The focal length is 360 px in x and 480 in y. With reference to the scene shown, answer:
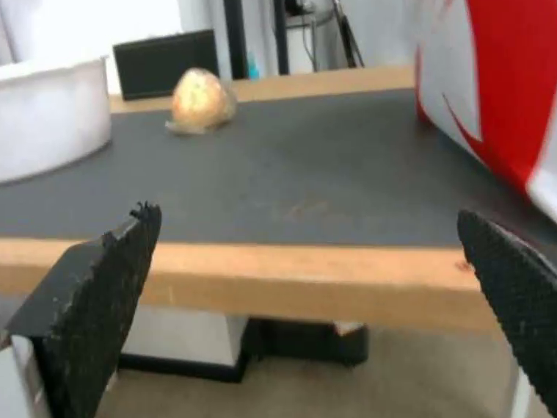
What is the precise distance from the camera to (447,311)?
0.186 metres

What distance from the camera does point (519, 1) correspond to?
6.96 inches

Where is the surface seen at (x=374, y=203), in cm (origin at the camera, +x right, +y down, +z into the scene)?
(7.1, -0.3, 26.4)

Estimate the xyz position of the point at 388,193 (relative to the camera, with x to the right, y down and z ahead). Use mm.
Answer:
(85, -9, 274)

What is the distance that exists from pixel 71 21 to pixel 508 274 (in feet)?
3.679

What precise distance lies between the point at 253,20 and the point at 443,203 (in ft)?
4.294

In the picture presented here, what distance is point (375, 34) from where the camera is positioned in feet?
9.042

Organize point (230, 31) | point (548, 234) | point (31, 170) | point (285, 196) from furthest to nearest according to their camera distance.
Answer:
point (230, 31) > point (31, 170) > point (285, 196) > point (548, 234)

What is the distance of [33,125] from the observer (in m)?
0.408

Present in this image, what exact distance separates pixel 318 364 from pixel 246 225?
1.093 m

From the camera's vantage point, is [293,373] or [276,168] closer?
[276,168]

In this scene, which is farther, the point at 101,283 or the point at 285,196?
the point at 285,196

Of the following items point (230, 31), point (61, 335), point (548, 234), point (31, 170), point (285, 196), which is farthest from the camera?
point (230, 31)

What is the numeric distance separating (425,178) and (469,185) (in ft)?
0.108

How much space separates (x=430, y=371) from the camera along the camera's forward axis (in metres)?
1.190

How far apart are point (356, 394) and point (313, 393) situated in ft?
0.457

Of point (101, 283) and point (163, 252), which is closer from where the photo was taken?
point (101, 283)

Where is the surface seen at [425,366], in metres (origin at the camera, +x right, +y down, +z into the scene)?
(0.503, 0.405, 1.203)

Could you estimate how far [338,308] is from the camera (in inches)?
8.00

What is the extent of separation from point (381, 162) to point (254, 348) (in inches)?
42.75

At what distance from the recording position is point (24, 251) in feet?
0.968

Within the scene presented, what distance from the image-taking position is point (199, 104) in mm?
487

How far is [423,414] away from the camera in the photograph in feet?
3.519
